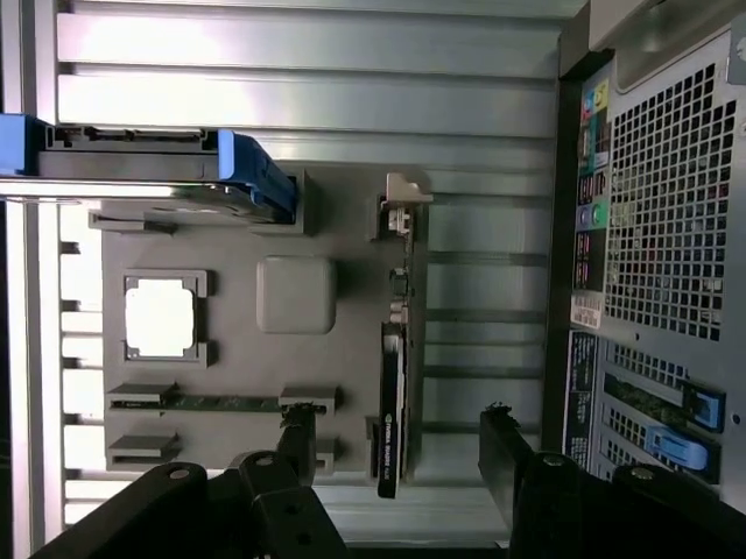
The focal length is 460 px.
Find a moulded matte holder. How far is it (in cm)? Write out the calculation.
Position in the image: (195, 355)
Edge pixels: (166, 270), (166, 368)
Apparent span = 368 - 270 = 98 px
True span: about 6.4 cm
Depth = focal length * true span / apparent span = 460 * 6.4 / 98 = 30.0 cm
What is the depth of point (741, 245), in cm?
16.6
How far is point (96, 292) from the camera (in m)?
0.316
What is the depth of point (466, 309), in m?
0.316
